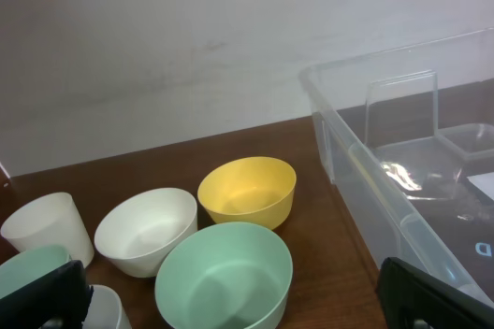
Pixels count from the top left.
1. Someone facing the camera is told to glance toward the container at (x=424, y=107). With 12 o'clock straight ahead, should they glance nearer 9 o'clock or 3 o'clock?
9 o'clock
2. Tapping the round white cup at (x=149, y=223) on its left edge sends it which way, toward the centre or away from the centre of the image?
toward the centre
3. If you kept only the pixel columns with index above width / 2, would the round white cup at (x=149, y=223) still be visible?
no
